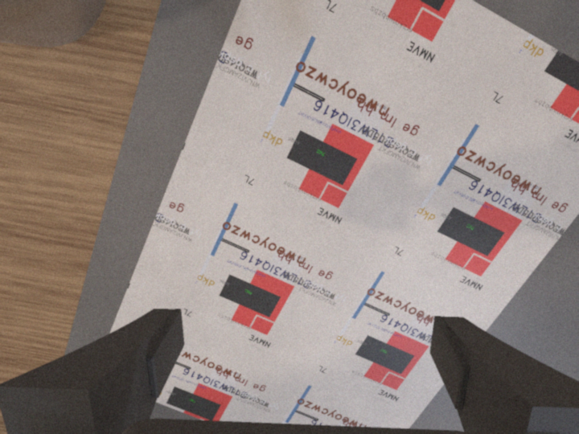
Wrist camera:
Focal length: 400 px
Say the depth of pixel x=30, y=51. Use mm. roughly 198 mm
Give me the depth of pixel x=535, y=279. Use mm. roughly 232 mm
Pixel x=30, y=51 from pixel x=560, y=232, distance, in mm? roughly 297 mm
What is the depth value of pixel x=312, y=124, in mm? roughly 206 mm
